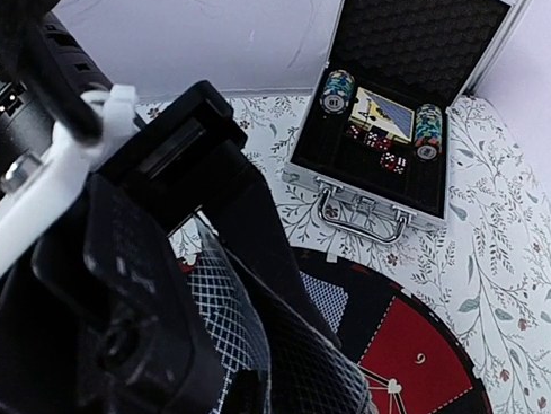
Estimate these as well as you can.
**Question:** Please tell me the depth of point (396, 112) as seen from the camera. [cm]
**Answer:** I'd say 51.5 cm.

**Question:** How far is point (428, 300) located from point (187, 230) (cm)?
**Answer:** Estimated: 28.2 cm.

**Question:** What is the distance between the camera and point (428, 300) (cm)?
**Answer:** I'd say 40.6 cm.

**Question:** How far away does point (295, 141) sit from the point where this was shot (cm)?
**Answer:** Its depth is about 45.1 cm.

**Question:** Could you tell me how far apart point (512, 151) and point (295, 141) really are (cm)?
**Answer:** approx 39.6 cm

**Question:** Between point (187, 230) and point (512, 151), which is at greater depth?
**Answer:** Point (512, 151), I'd say.

